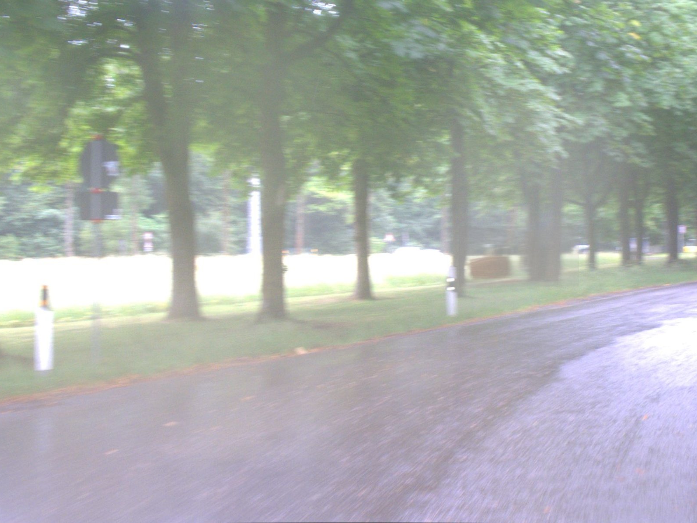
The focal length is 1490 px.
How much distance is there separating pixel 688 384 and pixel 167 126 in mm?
19908

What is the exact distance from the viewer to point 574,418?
1205cm

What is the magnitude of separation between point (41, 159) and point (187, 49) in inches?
216

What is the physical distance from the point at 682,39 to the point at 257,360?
35.3 m

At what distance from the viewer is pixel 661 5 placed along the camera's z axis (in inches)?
1694

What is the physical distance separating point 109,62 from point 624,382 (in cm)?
2126

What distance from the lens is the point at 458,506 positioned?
8294mm

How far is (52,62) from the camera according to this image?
29.6 metres

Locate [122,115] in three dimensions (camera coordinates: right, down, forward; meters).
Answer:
(-5.34, -3.43, 35.31)

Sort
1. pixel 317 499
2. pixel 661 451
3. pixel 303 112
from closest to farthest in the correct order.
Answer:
pixel 317 499 < pixel 661 451 < pixel 303 112

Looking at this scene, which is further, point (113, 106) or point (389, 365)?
point (113, 106)

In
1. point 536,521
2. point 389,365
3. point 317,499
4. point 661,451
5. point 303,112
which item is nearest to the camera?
point 536,521

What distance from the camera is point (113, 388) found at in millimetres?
14527

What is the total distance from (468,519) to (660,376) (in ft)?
25.4

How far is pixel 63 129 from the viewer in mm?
35546

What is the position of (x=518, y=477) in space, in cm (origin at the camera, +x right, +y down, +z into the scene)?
(105, 133, 924)

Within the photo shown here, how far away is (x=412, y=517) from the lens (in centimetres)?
801

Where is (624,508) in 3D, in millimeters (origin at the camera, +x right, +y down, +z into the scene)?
(1552, 1379, 8410)

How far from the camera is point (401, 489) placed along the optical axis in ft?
28.5

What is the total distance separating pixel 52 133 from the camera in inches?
1302

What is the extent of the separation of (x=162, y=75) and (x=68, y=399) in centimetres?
1955

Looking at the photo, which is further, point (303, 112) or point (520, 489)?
point (303, 112)

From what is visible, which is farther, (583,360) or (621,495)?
(583,360)
